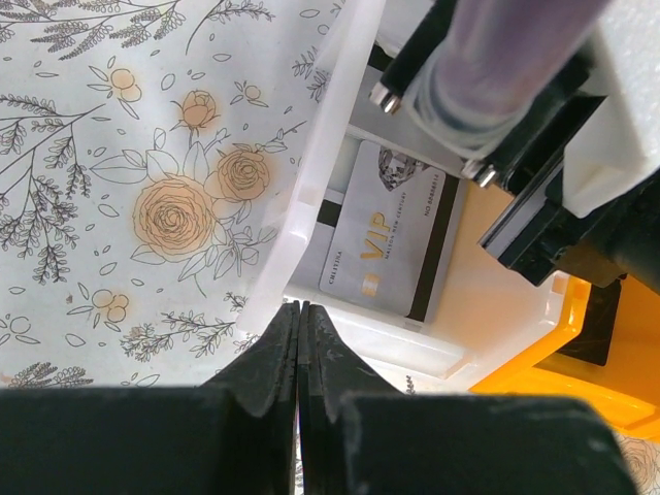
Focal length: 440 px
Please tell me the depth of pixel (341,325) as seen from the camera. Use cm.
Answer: 21.0 cm.
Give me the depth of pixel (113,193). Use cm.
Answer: 20.9 cm.
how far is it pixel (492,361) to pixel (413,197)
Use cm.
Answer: 9.4 cm.
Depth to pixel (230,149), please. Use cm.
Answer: 22.6 cm.
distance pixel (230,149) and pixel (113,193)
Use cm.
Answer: 6.1 cm.
